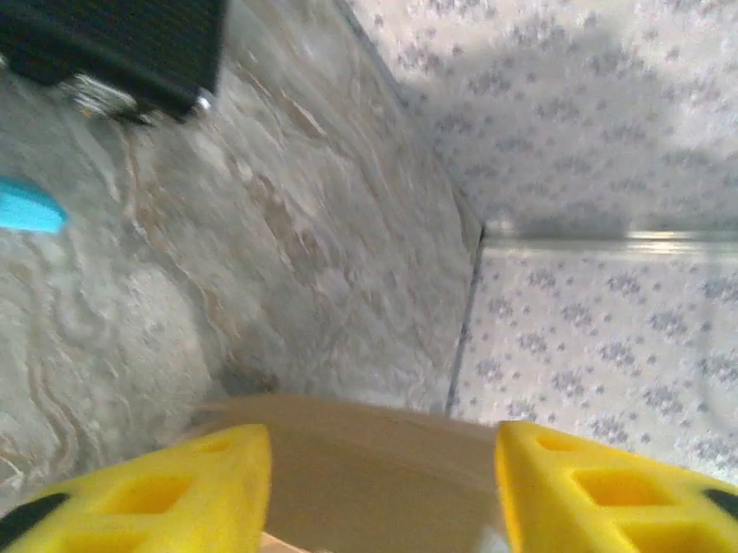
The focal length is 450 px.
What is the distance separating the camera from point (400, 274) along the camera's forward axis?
0.565 meters

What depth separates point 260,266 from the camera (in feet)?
1.210

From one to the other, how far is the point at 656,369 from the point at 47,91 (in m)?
0.770

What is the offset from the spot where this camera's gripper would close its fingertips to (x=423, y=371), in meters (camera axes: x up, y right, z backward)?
(-0.098, 0.068, -0.544)

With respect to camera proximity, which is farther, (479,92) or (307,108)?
(479,92)

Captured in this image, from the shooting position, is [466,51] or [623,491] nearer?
[623,491]

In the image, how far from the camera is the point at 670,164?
56.4 centimetres

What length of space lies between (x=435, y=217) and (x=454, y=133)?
116 millimetres

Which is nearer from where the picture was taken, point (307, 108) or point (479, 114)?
point (307, 108)

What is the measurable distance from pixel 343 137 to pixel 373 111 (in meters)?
0.066

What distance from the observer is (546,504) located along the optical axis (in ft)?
0.217

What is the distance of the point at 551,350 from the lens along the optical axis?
2.463 feet

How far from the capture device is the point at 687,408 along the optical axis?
0.631m

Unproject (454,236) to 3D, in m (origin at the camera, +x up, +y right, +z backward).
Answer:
(0.063, 0.124, -0.701)

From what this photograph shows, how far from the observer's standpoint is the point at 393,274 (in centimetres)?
55.1

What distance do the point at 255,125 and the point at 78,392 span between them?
0.734ft

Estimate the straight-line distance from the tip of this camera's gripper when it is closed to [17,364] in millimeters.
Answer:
233

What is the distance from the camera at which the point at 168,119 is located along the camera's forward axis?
24.8 centimetres

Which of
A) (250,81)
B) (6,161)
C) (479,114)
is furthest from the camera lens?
(479,114)

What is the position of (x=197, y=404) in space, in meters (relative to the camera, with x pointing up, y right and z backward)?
(-0.092, -0.128, -0.326)

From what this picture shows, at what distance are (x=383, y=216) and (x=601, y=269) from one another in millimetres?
445

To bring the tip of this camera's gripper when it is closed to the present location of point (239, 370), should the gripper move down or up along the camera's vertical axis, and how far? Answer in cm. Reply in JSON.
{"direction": "down", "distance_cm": 3.9}

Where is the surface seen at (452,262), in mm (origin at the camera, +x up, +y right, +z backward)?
(23, 120, -698)

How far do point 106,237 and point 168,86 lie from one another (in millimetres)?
100

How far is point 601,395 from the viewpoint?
2.265 ft

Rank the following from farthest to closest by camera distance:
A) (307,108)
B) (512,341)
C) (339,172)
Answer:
1. (512,341)
2. (339,172)
3. (307,108)

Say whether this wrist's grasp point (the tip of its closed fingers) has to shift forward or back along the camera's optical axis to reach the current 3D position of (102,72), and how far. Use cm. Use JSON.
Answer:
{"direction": "forward", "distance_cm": 11.1}
